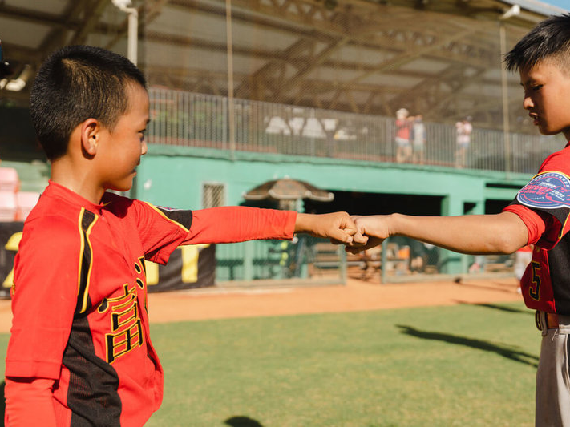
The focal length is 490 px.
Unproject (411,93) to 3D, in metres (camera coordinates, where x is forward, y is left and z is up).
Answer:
(20.96, -5.41, 5.14)

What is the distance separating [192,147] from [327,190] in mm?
5459

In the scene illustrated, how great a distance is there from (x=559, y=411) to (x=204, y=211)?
170 cm

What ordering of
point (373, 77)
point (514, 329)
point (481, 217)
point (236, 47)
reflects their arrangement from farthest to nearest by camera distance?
point (373, 77) > point (236, 47) > point (514, 329) > point (481, 217)

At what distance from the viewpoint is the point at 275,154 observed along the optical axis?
16600mm

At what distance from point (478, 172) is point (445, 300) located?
9832 mm

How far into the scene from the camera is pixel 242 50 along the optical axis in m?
16.5

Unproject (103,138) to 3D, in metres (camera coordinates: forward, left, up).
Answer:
(1.70, 0.62, 0.26)

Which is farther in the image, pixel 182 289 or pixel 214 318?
pixel 182 289

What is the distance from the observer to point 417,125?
19.5m

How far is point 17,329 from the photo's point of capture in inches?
54.7

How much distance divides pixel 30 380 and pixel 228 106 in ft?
49.9

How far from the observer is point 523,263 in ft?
40.7

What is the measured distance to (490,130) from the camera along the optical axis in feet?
69.3

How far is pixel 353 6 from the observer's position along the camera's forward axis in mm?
18310

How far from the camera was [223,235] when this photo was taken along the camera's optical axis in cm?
221

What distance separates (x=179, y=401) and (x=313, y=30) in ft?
52.2

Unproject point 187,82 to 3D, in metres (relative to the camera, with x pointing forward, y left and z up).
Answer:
(15.47, 3.06, 4.10)

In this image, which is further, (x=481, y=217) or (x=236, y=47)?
(x=236, y=47)

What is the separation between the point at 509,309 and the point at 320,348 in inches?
228

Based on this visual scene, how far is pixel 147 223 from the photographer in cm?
207

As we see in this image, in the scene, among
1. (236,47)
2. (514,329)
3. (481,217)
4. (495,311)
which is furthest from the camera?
(236,47)

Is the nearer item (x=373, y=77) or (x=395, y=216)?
(x=395, y=216)
